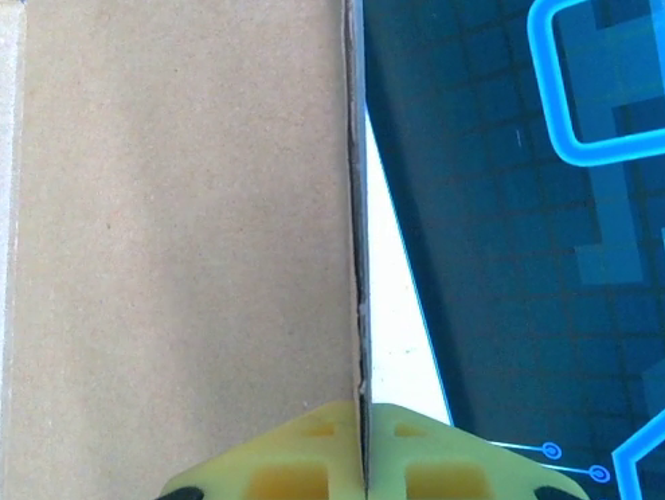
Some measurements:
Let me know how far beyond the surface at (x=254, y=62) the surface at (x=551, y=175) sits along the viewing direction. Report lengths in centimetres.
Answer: 26.0
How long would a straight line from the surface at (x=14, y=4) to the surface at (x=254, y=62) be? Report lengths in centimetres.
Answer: 14.2
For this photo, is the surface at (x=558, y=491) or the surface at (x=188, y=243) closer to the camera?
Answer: surface at (x=558, y=491)
